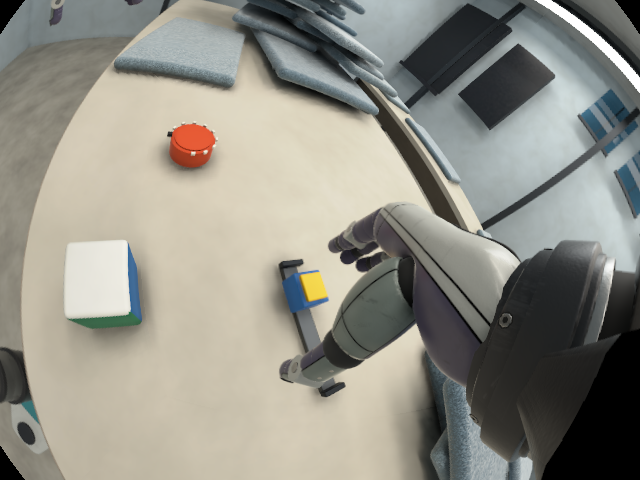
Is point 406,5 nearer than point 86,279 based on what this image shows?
No

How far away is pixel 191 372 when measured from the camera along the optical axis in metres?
0.24

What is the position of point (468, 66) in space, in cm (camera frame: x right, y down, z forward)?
(243.4, -284.4, 242.4)

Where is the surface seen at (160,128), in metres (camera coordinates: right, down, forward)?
(-0.353, -0.246, 0.379)

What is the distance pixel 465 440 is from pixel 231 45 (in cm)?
142.6

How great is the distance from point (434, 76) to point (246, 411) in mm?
4550

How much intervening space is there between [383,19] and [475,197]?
338.5 cm

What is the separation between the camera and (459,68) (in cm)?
252.5

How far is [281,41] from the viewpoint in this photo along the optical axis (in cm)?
83.2

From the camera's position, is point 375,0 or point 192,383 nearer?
point 192,383

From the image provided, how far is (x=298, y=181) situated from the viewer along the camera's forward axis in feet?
1.78

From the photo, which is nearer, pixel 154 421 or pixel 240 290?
pixel 154 421

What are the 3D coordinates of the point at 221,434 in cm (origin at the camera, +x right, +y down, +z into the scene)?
(-13.7, 27.1, 21.7)

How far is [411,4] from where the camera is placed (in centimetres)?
218.6

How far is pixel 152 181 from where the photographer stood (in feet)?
1.08

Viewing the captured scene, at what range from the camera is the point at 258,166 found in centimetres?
49.2

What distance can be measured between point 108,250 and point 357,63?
123.0cm

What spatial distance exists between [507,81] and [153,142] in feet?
13.48

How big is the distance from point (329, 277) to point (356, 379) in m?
0.21

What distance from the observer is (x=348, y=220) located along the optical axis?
1.909ft

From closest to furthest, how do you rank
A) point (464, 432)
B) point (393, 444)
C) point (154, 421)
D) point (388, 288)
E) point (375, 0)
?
1. point (388, 288)
2. point (154, 421)
3. point (464, 432)
4. point (393, 444)
5. point (375, 0)

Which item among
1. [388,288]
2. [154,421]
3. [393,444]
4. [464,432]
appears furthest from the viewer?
[393,444]

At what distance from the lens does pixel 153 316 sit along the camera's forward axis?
0.815 feet
